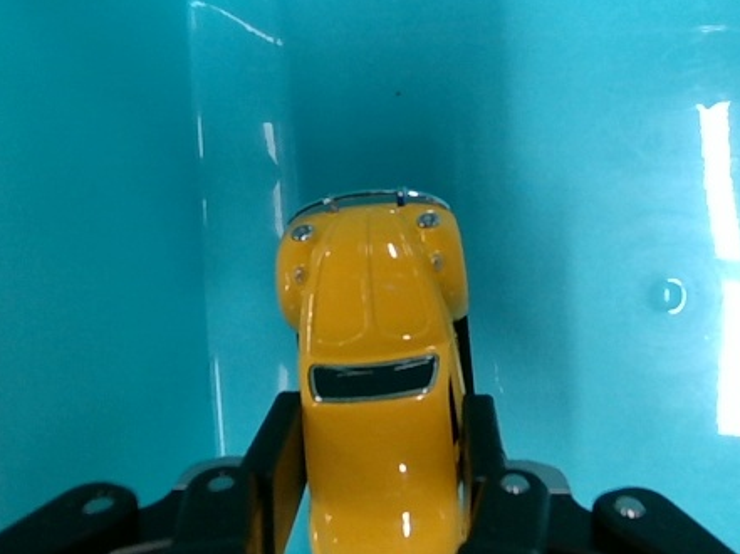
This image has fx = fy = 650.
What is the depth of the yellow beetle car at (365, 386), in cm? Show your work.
Real span ≈ 4.0 cm
Edge pixels: (301, 390), (469, 382)
Span in pixels = √((469 − 301)² + (390 − 382)²) = 168 px
Distance from the camera = focal length × real span / span in pixels = 650 × 4.0 / 168 = 15.5 cm
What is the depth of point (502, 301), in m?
0.202
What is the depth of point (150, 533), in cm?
11.0
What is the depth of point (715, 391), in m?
0.192
